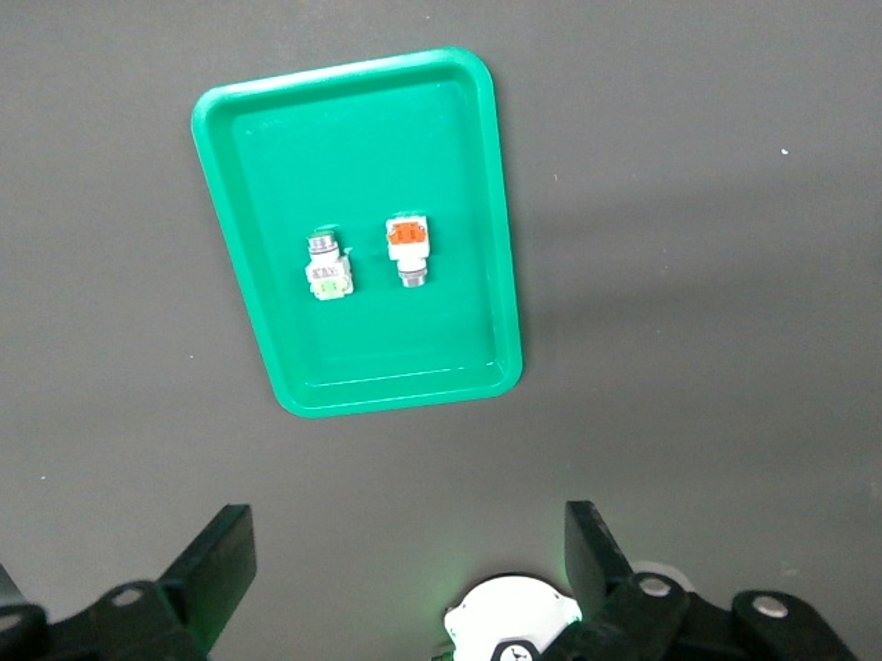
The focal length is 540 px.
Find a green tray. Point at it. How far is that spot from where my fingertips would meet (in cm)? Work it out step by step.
Where the fingertips would meet: at (411, 538), depth ≈ 16.4 cm
Green tray: at (347, 148), depth ≈ 49.1 cm
Ahead = object depth - fingertip depth = 49.1 - 16.4 = 32.7 cm
Right of the fingertips ≈ -7.9 cm
Down from the fingertips ≈ -23.6 cm
Straight-line distance = sqrt(ahead^2 + right^2 + down^2) = sqrt(32.7^2 + (-7.9)^2 + (-23.6)^2) = 41.1 cm
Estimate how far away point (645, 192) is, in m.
0.50
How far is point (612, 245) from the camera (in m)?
0.52
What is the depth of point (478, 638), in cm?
65.9
